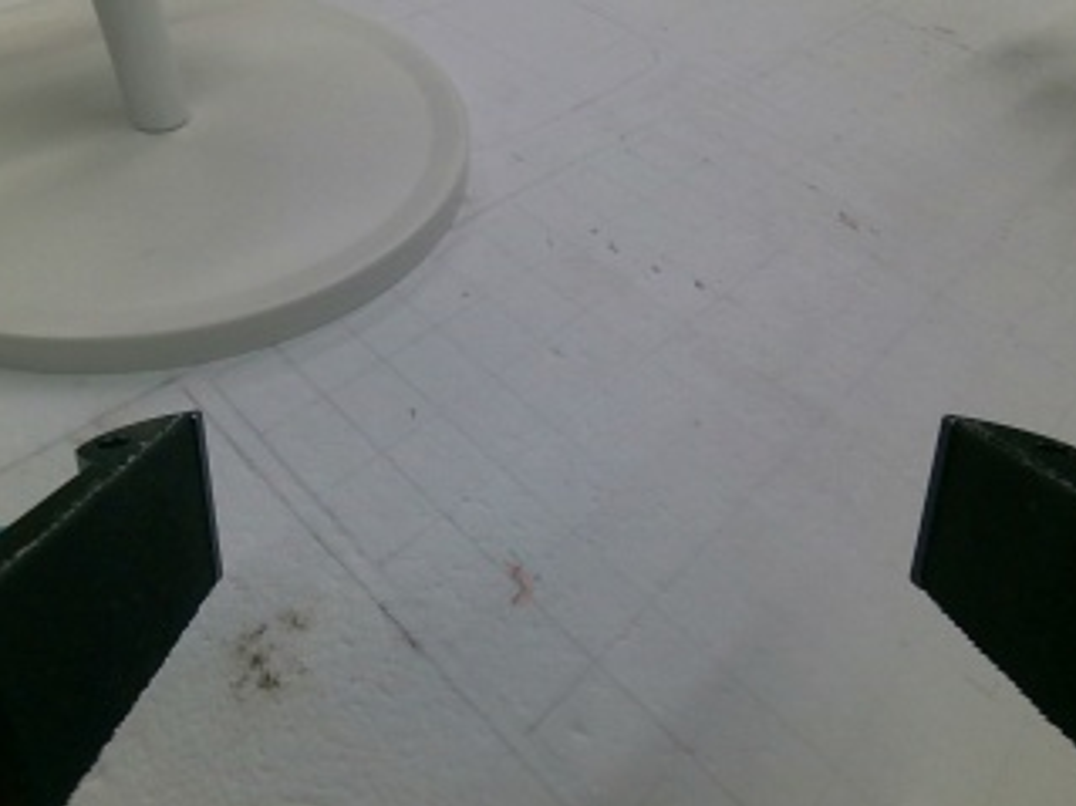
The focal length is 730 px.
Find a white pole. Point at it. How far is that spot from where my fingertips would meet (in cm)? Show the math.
Where the fingertips would meet: at (560, 444), depth: about 11.2 cm
White pole: at (143, 62), depth: about 22.4 cm
Ahead = object depth - fingertip depth = 22.4 - 11.2 = 11.2 cm
Right of the fingertips: about -11.8 cm
Down from the fingertips: about -11.1 cm
Total distance = sqrt(ahead^2 + right^2 + down^2) = sqrt(11.2^2 + (-11.8)^2 + (-11.1)^2) = 19.7 cm
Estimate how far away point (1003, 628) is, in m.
0.082
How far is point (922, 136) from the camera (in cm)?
30.6
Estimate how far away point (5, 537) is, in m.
0.064
